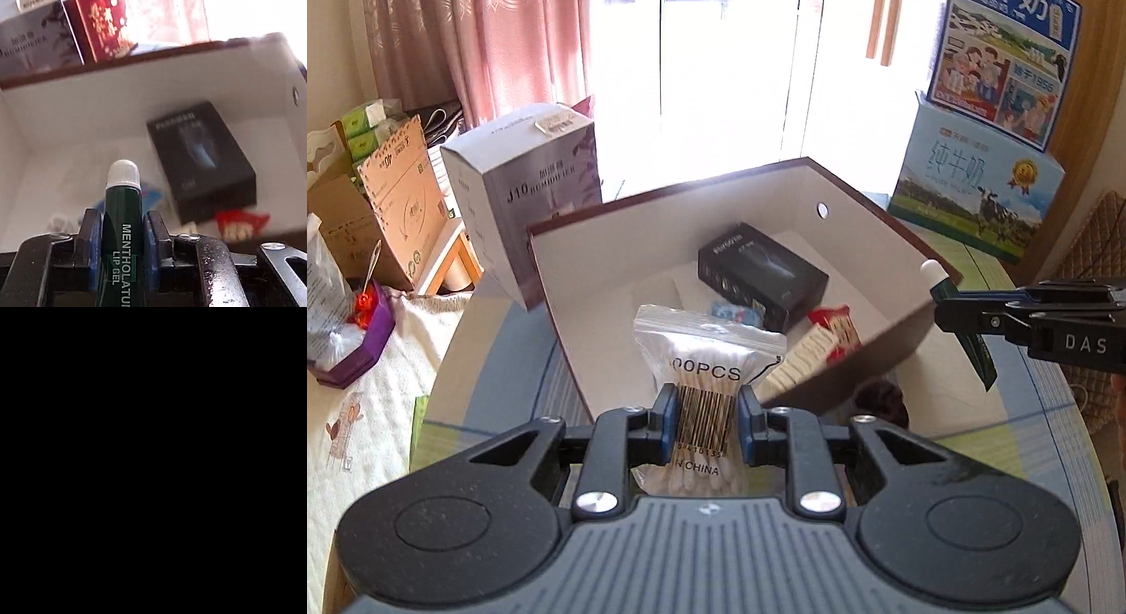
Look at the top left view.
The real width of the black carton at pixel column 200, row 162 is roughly 7.9 cm.
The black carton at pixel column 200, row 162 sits 36.6 cm from the camera.
